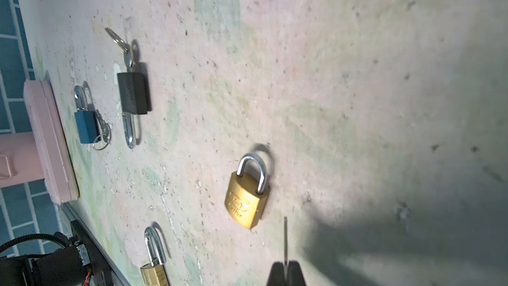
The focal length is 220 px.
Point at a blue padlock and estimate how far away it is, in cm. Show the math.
Position in the image: (85, 116)
Endpoints: (78, 85), (90, 143)
Size in pixels = √((90 − 78)² + (143 − 85)²) = 59 px
Physical size ≈ 6.4 cm
Distance = focal length × physical size / size in pixels = 220 × 6.4 / 59 = 23.9 cm
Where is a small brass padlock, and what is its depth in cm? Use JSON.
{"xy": [154, 276], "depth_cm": 20.7}
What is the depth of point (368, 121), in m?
0.076
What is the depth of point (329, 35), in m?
0.079
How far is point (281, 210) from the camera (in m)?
0.108
